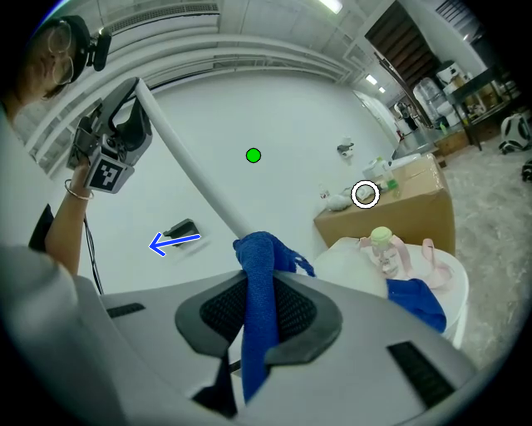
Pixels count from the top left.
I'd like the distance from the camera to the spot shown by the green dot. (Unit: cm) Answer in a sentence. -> The spot shown by the green dot sits about 93 cm away.
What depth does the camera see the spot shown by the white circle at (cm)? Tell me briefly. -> Depth: 64 cm.
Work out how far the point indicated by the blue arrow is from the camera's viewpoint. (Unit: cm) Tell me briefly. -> Roughly 62 cm.
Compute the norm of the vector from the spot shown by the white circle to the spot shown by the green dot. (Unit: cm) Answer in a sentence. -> It's about 83 cm.
